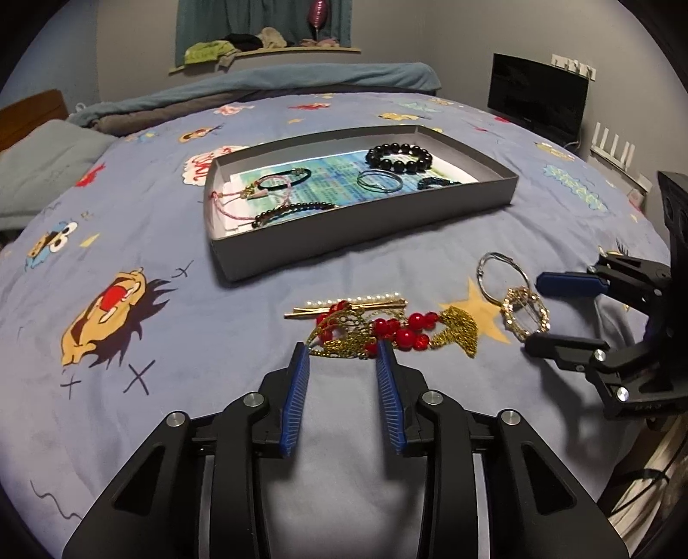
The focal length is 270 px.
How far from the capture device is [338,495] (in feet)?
0.27

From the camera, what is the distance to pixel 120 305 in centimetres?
13.5

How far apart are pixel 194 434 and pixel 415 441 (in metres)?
0.07

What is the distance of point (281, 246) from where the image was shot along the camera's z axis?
6.38 inches

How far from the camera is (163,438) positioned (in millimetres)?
54

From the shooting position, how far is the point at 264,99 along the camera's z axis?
88.1cm

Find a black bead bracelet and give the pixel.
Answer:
(399, 157)

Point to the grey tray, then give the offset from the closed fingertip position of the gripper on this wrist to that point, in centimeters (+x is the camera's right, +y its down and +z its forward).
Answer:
(342, 241), offset (-0.1, -6.4, 5.0)

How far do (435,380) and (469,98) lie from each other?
2.22 meters

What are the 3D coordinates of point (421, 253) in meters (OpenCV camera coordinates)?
(0.054, -0.021, 0.179)

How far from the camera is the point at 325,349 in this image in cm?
12.8

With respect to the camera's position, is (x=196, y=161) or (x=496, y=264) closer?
(x=496, y=264)

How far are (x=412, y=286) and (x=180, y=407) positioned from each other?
144mm

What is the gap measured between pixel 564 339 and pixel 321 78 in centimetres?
124.3

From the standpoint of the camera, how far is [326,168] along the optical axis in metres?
0.29

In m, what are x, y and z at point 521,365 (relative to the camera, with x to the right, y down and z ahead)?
(0.102, 0.047, 0.123)

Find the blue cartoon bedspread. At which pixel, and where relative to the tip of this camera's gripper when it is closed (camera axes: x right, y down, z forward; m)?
(129, 241), offset (-0.212, -0.077, 0.065)

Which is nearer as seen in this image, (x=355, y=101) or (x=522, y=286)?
(x=522, y=286)

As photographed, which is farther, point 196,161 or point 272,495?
point 196,161

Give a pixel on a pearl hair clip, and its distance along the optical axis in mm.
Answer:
(381, 299), 150 mm

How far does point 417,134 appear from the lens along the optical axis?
1.111ft
